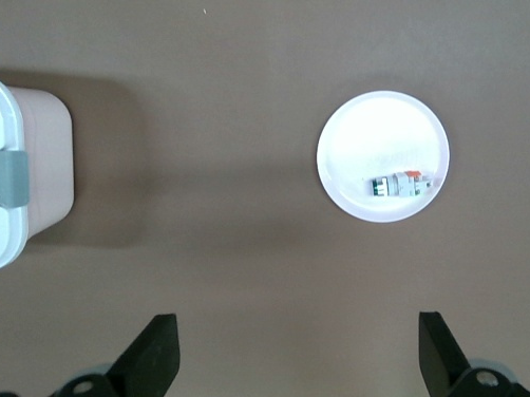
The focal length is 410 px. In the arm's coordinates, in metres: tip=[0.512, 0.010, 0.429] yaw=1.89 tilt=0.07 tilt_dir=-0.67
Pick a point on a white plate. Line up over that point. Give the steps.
White plate: at (382, 134)
Going straight down, the gripper lands at: (333, 165)
Offset right in the image ≈ 0.070 m
Offset up in the image ≈ 0.043 m
Image right, in the arm's axes = (cos(yaw), sin(yaw)) = (cos(1.89), sin(1.89)) = (-0.314, 0.949)
Image up, in the arm's axes = (-sin(yaw), cos(yaw)) = (-0.949, -0.314)
Move = offset right × image right + offset up × image up = 0.070 × (-0.314, 0.949) + 0.043 × (-0.949, -0.314) = (-0.063, 0.053) m
New position = tip + move = (0.512, 0.010) + (-0.063, 0.053) = (0.449, 0.063) m
Distance to move = √((-0.063)² + 0.053²) = 0.082 m
Already lined up (within 0.02 m)? 0.082 ≥ 0.02, so no
